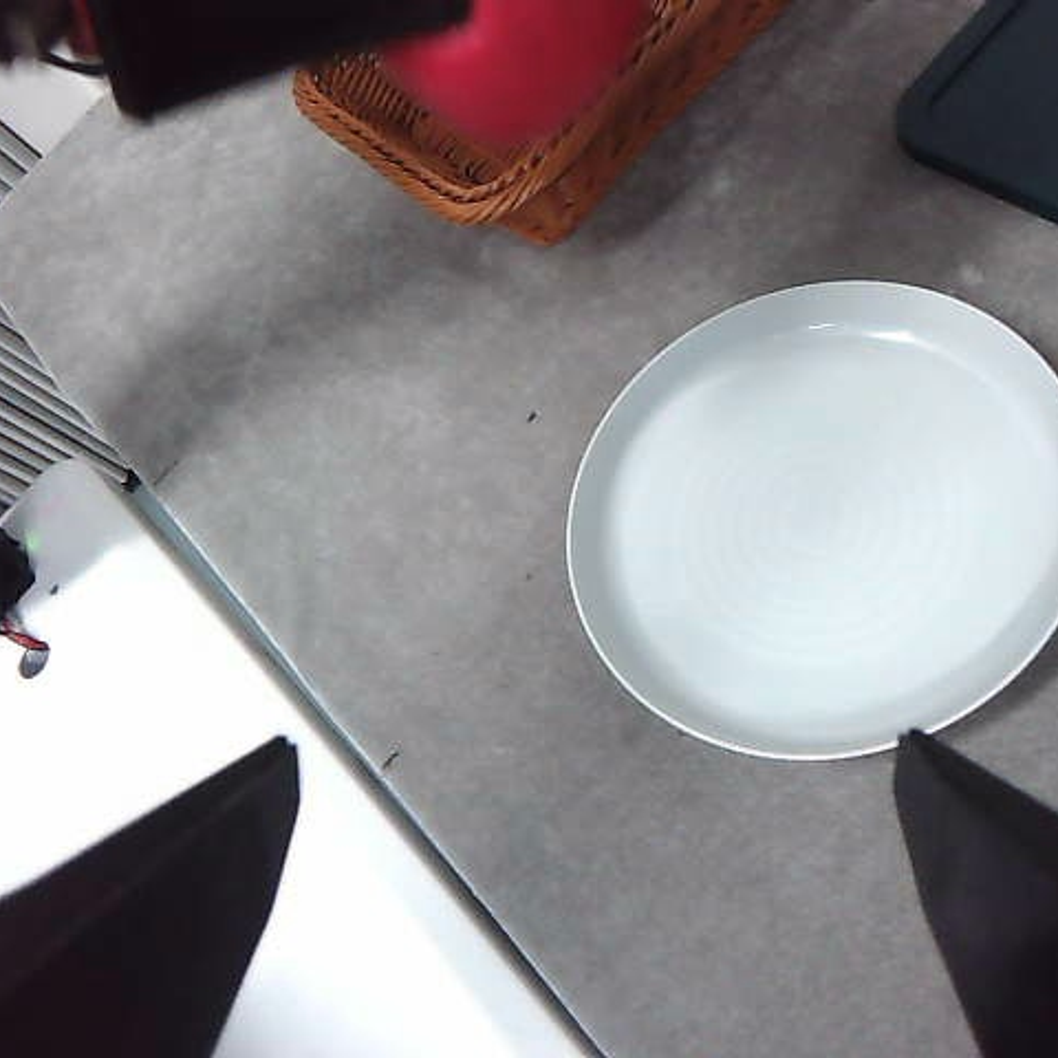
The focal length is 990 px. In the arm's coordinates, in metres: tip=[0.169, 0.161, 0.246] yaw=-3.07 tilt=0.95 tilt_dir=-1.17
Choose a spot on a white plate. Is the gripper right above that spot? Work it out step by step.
White plate: at (832, 505)
Where the gripper would land: (899, 958)
Gap right in the image ≈ 0.000 m
Gap up in the image ≈ 0.152 m
Image right, in the arm's axes = (cos(yaw), sin(yaw)) = (cos(-3.07), sin(-3.07)) = (-0.997, -0.072)
Image up, in the arm's axes = (-sin(yaw), cos(yaw)) = (0.072, -0.997)
Move = gap right × image right + gap up × image up = 0.000 × (-0.997, -0.072) + 0.152 × (0.072, -0.997) = (0.011, -0.152) m
New position = tip + move = (0.169, 0.161) + (0.011, -0.152) = (0.180, 0.009) m
Length of the move = √(0.011² + (-0.152)²) = 0.152 m
Lined up (within 0.02 m)? 0.152 ≥ 0.02, so no
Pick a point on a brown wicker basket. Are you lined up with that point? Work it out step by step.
Brown wicker basket: at (538, 188)
Where the gripper would land: (899, 958)
Gap right in the image ≈ -0.095 m
Gap up in the image ≈ 0.295 m
Image right, in the arm's axes = (cos(yaw), sin(yaw)) = (cos(-3.07), sin(-3.07)) = (-0.997, -0.072)
Image up, in the arm's axes = (-sin(yaw), cos(yaw)) = (0.072, -0.997)
Move = gap right × image right + gap up × image up = -0.095 × (-0.997, -0.072) + 0.295 × (0.072, -0.997) = (0.116, -0.287) m
New position = tip + move = (0.169, 0.161) + (0.116, -0.287) = (0.285, -0.126) m
Length of the move = √(0.116² + (-0.287)²) = 0.310 m
Lined up (within 0.02 m)? 0.310 ≥ 0.02, so no
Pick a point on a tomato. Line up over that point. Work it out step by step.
Tomato: at (508, 76)
Where the gripper would land: (899, 958)
Gap right in the image ≈ -0.046 m
Gap up in the image ≈ 0.205 m
Image right, in the arm's axes = (cos(yaw), sin(yaw)) = (cos(-3.07), sin(-3.07)) = (-0.997, -0.072)
Image up, in the arm's axes = (-sin(yaw), cos(yaw)) = (0.072, -0.997)
Move = gap right × image right + gap up × image up = -0.046 × (-0.997, -0.072) + 0.205 × (0.072, -0.997) = (0.061, -0.201) m
New position = tip + move = (0.169, 0.161) + (0.061, -0.201) = (0.230, -0.040) m
Length of the move = √(0.061² + (-0.201)²) = 0.210 m
Lined up already (within 0.02 m)? 0.210 ≥ 0.02, so no
